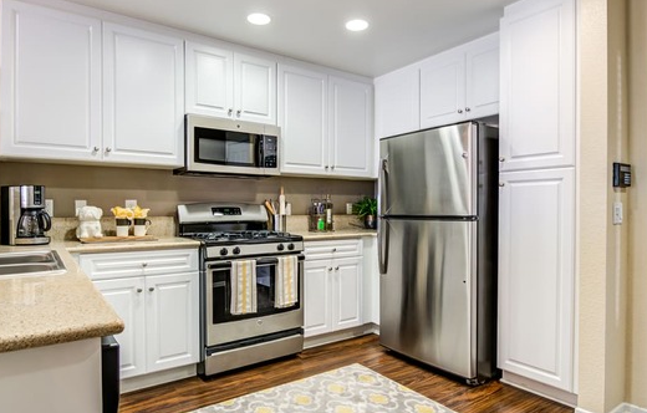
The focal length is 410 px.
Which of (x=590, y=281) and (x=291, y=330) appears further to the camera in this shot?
(x=291, y=330)

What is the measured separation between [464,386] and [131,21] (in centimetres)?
329

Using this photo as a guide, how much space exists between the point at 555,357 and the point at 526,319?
0.85ft

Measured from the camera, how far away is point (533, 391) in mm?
2539

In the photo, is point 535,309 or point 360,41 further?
point 360,41

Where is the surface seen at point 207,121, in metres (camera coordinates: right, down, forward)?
(-0.86, -0.63, 3.09)

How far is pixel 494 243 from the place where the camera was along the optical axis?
2785 mm

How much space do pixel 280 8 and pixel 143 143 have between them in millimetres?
1296

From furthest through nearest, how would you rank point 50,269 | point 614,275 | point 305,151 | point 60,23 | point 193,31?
point 305,151 → point 193,31 → point 60,23 → point 614,275 → point 50,269

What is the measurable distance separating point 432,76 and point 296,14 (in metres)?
1.30

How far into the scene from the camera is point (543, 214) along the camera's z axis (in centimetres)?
246

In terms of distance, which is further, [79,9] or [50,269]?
[79,9]

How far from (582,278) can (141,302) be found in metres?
2.61

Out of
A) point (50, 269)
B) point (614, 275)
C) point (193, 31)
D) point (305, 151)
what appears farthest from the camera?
point (305, 151)

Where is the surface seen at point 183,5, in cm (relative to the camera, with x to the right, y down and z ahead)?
(-89, -128, 267)

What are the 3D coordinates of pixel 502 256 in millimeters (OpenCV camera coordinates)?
(1174, 332, 2694)

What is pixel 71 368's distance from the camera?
879 mm

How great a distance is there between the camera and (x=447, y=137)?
2.78 meters

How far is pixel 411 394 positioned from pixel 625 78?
86.6 inches

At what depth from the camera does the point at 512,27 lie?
8.66ft

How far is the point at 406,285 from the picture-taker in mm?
3129

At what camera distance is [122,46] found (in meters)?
2.80

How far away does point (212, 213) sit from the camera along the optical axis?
3366 mm
